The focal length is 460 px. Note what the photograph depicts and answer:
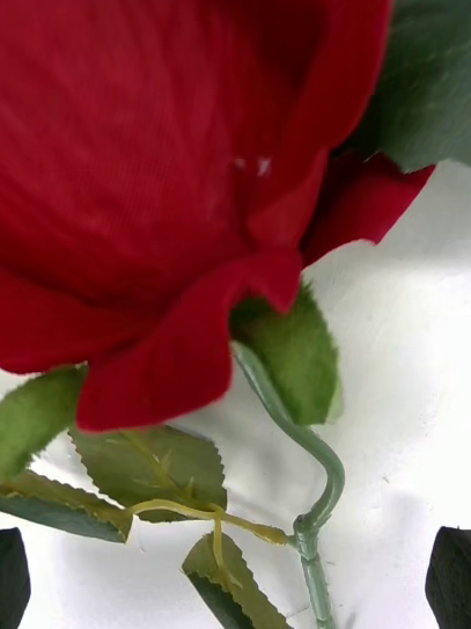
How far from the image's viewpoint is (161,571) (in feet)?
0.449

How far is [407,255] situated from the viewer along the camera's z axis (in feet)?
0.373

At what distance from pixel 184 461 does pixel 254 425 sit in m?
0.022

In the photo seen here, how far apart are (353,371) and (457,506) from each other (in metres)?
0.059

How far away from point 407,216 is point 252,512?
9.3 cm

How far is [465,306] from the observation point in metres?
0.119

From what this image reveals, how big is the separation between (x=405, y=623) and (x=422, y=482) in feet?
0.185

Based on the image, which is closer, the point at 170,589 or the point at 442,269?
the point at 442,269

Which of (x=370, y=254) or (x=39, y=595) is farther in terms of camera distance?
(x=39, y=595)

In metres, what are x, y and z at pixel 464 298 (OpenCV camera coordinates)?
(0.060, -0.004, 0.118)

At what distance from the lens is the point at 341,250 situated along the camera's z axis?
11.2 cm

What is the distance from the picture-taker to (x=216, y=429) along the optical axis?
0.124 m

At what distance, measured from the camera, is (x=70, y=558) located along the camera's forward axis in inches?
5.23

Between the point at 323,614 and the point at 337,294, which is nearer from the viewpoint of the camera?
the point at 337,294

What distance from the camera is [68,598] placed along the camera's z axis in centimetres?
13.7

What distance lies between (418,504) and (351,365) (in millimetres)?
52

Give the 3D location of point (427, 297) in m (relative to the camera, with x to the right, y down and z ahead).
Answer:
(0.050, -0.004, 0.117)

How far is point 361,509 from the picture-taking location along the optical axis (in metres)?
0.135

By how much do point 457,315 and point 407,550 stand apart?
0.077 m

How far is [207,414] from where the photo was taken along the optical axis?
0.402 ft

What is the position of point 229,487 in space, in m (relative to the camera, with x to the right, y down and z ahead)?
(-0.002, 0.050, 0.130)
